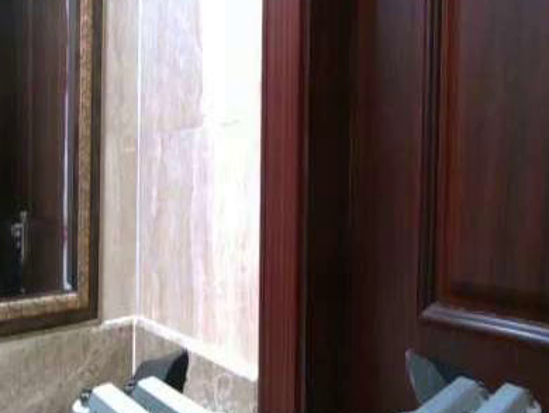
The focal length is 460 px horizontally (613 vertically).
Of point (x=461, y=341) and point (x=113, y=6), the one nearer the lens is point (x=461, y=341).
Of point (x=152, y=26) and point (x=273, y=128), the one nearer the lens is point (x=273, y=128).
Point (x=273, y=128) and point (x=220, y=52) sit about 7.1 inches from each other.
